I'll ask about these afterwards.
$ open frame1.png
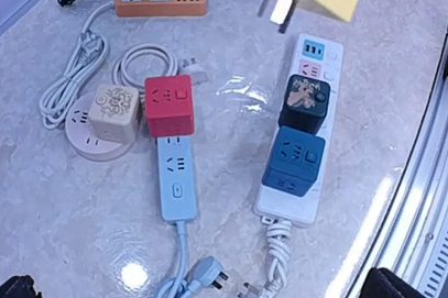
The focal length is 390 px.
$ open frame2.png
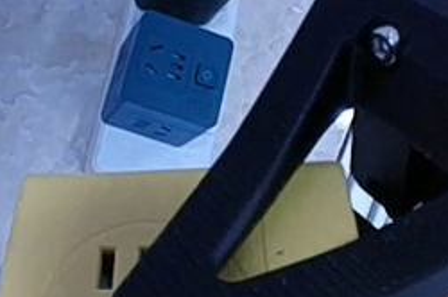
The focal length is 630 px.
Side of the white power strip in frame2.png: left.
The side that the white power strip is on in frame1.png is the right.
